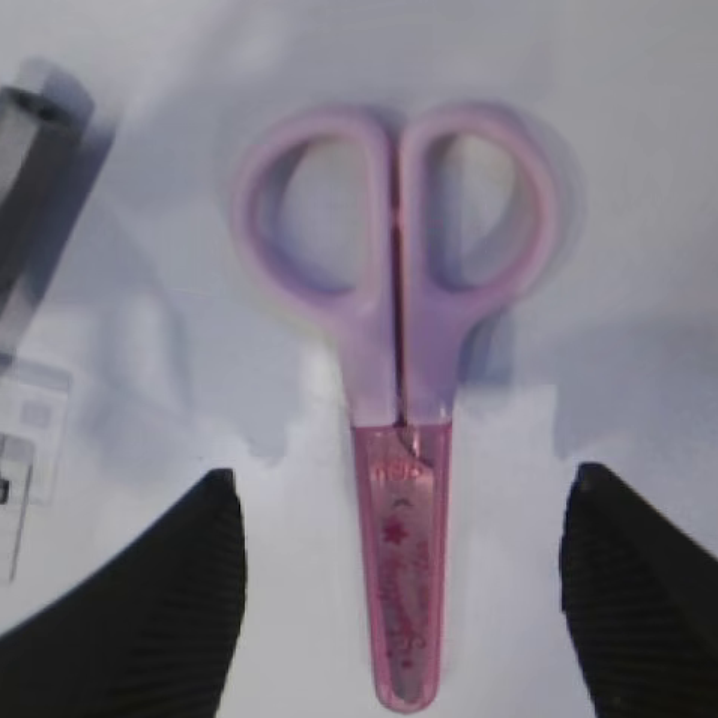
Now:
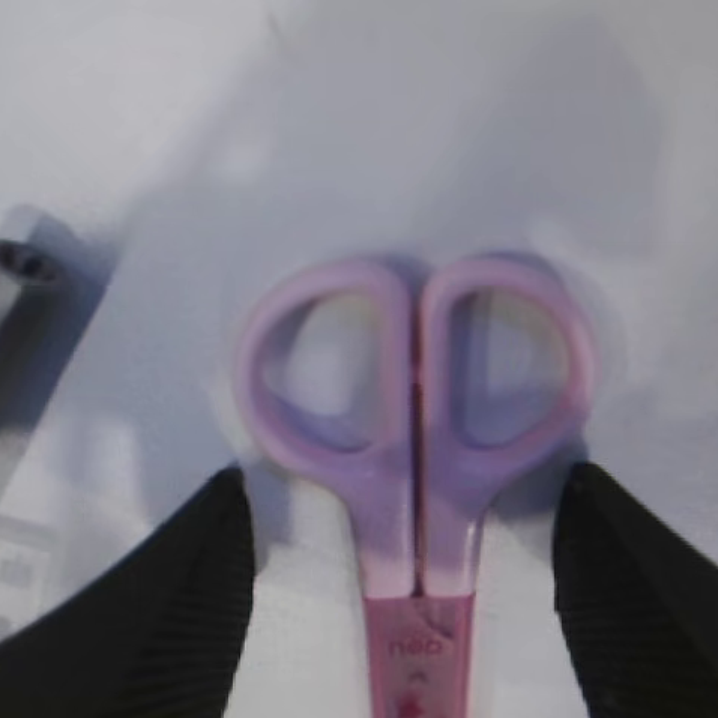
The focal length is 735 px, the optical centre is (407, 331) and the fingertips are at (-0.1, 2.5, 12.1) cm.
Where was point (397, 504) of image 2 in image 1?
[380, 342]
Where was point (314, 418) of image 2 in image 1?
[304, 261]
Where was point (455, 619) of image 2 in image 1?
[435, 448]
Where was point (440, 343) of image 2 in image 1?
[417, 186]
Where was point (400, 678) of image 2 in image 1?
[385, 502]
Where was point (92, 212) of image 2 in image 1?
[102, 74]
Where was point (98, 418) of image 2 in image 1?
[110, 264]
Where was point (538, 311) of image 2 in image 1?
[505, 158]
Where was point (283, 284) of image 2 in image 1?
[275, 128]
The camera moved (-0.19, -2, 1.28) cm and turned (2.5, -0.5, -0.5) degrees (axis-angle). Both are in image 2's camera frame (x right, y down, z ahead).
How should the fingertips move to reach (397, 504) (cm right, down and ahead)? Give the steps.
Match in image 1: (380, 342)
Lens distortion: small
With the camera's turn undone = (380, 342) rotated by (-2.5, 0.5, 0.5) degrees = (386, 374)
Parallax in y = 374 - 504 = -130 px
Pixels from centre = 374 - 331 = 43 px
Depth = (focal length × move down - pixels from centre × move ahead) / parallax = (735 × (-2) - 43 × 1.28) / (-130) = (-1470 - 55.04) / (-130) = -1525.04 / (-130) = 11.7 cm
Right of the camera = (x - centre x) × depth / focal length = (397 - 407) × 11.7 / 735 = -0.2 cm
Down from the camera = (y - centre y) × depth / focal length = (504 - 331) × 11.7 / 735 = 2.8 cm
From the fingertips = (right, down, depth) - fingertips = (-0.2, 2.8, 11.7) - (-0.1, 2.5, 12.1) = (-0.1, 0.3, -0.4) cm
If I closed now, would that point be between the fingertips? yes
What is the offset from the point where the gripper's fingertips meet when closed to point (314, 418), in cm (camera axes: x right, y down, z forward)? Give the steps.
Match in image 1: (304, 261)
Lens distortion: small
With the camera's turn undone = (304, 261) rotated by (-2.5, 0.5, 0.5) degrees = (311, 292)
Parallax in y = 292 - 418 = -126 px
Pixels from centre = 292 - 331 = -39 px
Depth = (focal length × move down - pixels from centre × move ahead) / parallax = (735 × (-2) - (-39) × 1.28) / (-126) = (-1470 - (-49.92)) / (-126) = -1420.08 / (-126) = 11.3 cm
Right of the camera = (x - centre x) × depth / focal length = (314 - 407) × 11.3 / 735 = -1.4 cm
Down from the camera = (y - centre y) × depth / focal length = (418 - 331) × 11.3 / 735 = 1.3 cm
From the fingertips = (right, down, depth) - fingertips = (-1.4, 1.3, 11.3) - (-0.1, 2.5, 12.1) = (-1.3, -1.2, -0.8) cm
If I closed now, would that point be between the fingertips? maybe
